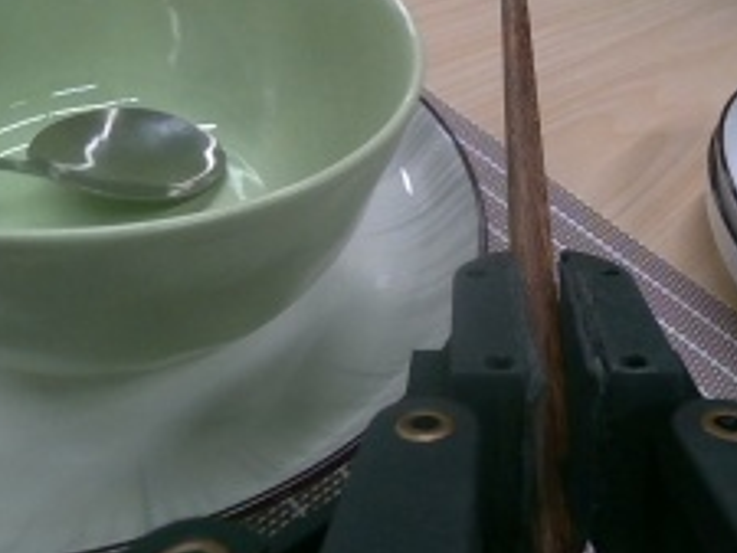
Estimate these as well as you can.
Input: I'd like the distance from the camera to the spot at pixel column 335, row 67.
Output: 171mm
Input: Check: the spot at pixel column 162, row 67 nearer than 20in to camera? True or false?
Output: true
